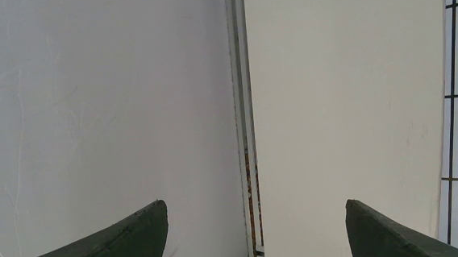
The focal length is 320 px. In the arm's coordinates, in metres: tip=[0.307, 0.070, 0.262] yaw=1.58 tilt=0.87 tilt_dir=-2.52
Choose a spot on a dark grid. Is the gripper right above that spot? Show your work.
Dark grid: pixel (452, 96)
Going straight down, the gripper lands at: (381, 147)
Offset right in the picture: about 0.065 m
Offset up in the picture: about 0.055 m
Picture right, in the arm's axes = (cos(yaw), sin(yaw)) = (cos(1.58), sin(1.58)) = (-0.009, 1.000)
Picture up, in the arm's axes = (-sin(yaw), cos(yaw)) = (-1.000, -0.009)
Move = offset right * picture right + offset up * picture up = 0.065 * (-0.009, 1.000) + 0.055 * (-1.000, -0.009) = (-0.056, 0.065) m
Target = tip + move = (0.307, 0.070) + (-0.056, 0.065) = (0.251, 0.135) m
Length of the move = sqrt((-0.056)^2 + 0.065^2) = 0.086 m
Lined up (within 0.02 m)? 0.086 >= 0.02, so no
